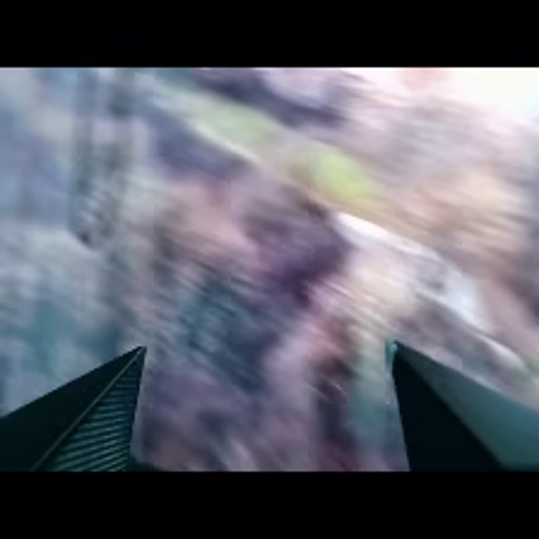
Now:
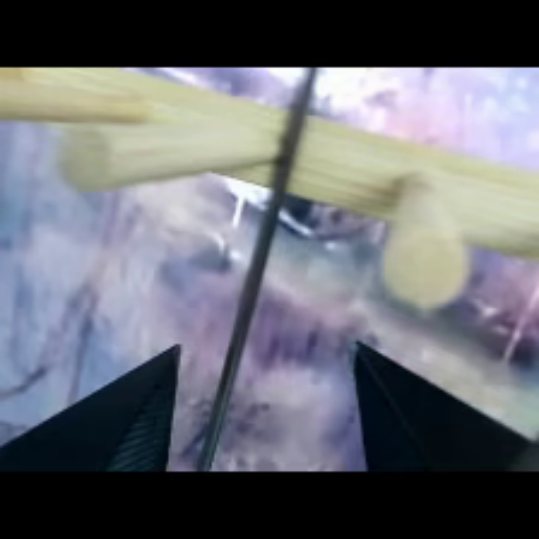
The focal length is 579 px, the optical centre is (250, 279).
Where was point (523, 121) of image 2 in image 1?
out of view
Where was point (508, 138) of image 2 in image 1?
out of view
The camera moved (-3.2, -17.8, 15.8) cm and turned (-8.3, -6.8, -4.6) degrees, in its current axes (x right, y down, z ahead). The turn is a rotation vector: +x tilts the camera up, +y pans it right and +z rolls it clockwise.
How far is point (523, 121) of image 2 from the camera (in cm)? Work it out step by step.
Match in image 1: out of view, so can't triangulate
Depth ~ 14.3 cm
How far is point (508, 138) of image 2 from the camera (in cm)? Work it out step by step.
Match in image 1: out of view, so can't triangulate
Depth ~ 14.5 cm
